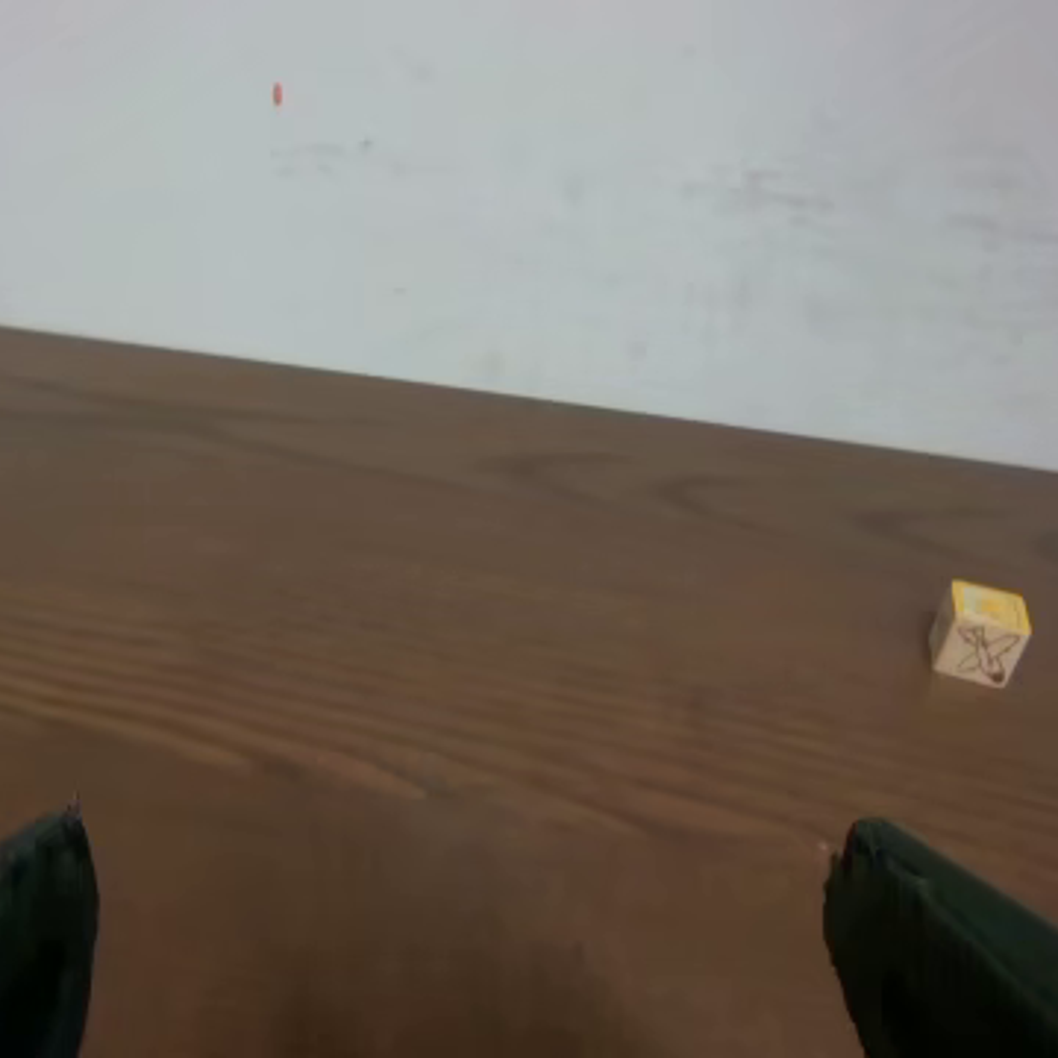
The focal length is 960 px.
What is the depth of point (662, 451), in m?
0.566
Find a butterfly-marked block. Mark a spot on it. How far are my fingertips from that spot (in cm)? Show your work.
Where the fingertips would meet: pixel (456, 868), depth ≈ 9.5 cm
Butterfly-marked block: pixel (983, 627), depth ≈ 38.9 cm
Forward = object depth − fingertip depth = 38.9 − 9.5 = 29.4 cm
Right of the fingertips ≈ 21.3 cm
Down from the fingertips ≈ 0.6 cm
Straight-line distance = √(forward² + right² + down²) = √(29.4² + 21.3² + 0.6²) = 36.3 cm
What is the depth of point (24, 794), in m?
0.310
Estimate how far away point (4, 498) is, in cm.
46.5
